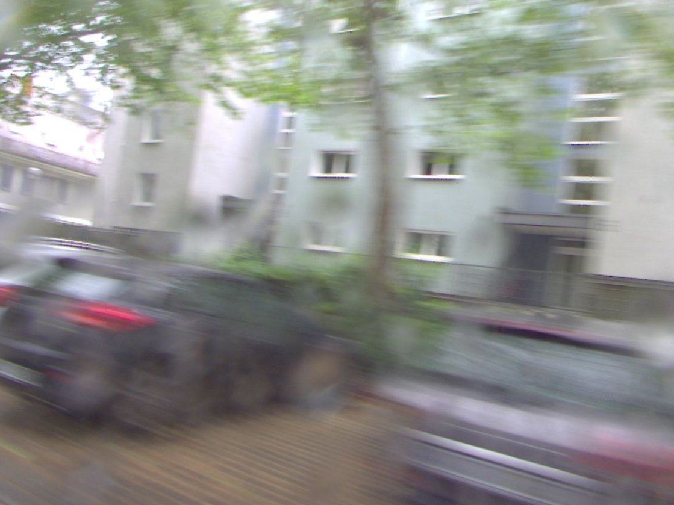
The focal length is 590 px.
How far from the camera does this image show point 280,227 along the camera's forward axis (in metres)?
24.6

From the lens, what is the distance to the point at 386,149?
9.22m

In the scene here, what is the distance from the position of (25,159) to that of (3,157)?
3.43 ft

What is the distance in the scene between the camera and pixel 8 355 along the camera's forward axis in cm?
510

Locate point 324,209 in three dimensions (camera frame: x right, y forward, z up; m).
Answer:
(-0.39, 23.32, 1.56)

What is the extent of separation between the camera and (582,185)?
21469mm

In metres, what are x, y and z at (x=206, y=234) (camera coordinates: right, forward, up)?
(-5.50, 26.82, 0.71)

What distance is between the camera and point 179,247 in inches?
1028

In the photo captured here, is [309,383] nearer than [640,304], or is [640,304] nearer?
[309,383]

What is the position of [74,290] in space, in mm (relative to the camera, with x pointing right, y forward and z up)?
(-2179, 5386, -323)

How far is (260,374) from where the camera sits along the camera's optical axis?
6.17m

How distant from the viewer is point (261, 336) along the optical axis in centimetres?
616

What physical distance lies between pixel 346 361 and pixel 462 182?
13364mm

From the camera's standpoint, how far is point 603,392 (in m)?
2.63

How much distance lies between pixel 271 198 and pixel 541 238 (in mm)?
13277

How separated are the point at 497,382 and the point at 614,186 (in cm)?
1406

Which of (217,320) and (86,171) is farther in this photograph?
(86,171)

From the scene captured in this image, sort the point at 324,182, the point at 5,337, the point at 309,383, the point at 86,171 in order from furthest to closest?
1. the point at 86,171
2. the point at 324,182
3. the point at 309,383
4. the point at 5,337

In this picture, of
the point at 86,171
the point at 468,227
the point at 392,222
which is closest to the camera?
the point at 392,222

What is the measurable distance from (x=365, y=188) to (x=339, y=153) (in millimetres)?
2168

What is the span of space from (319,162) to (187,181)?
5982 millimetres

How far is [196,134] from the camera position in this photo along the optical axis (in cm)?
2631

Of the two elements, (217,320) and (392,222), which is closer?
(217,320)
